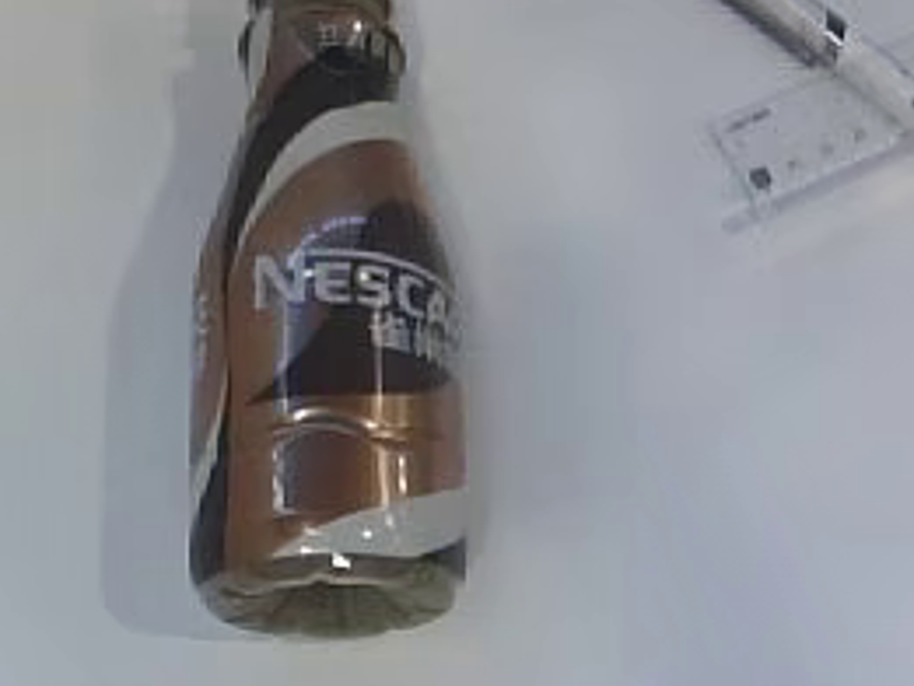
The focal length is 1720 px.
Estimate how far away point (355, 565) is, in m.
0.343
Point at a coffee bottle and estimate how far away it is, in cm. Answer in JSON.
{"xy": [330, 432], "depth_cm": 34.6}
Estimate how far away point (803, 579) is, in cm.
41.5
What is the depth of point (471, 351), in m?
0.416
